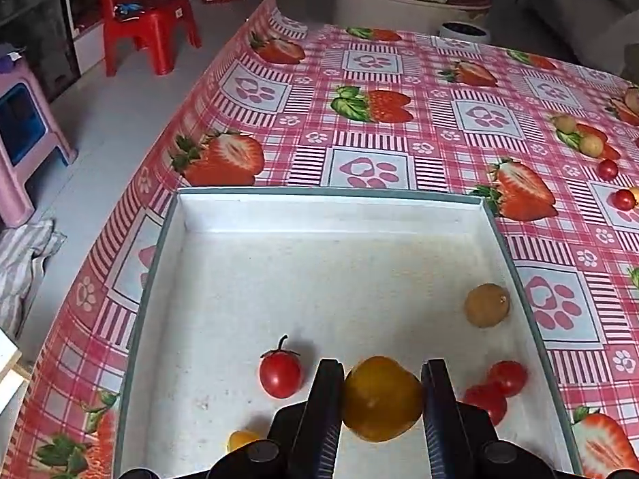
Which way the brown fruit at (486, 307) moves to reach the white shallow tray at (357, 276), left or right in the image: left.
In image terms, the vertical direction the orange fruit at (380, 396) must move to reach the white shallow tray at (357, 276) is up.
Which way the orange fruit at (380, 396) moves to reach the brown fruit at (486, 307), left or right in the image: right.
